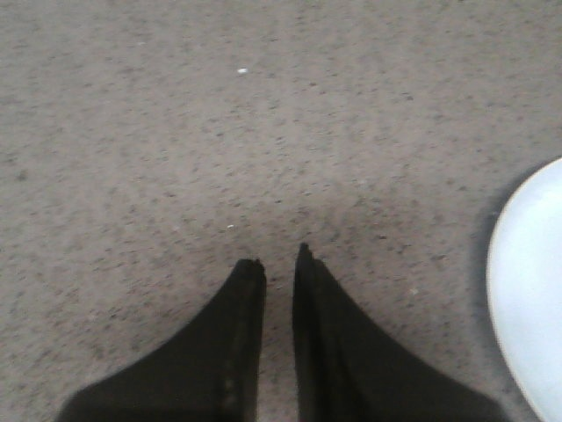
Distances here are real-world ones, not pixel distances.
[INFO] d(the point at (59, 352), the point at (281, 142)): 17.4 centimetres
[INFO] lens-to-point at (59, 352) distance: 23.5 centimetres
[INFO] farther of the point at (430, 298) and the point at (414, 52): the point at (414, 52)
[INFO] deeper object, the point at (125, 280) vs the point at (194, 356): the point at (125, 280)
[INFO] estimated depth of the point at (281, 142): 27.6 centimetres
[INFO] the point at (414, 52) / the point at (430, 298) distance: 16.6 centimetres
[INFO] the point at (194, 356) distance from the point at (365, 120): 23.2 centimetres
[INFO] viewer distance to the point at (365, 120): 28.0 centimetres
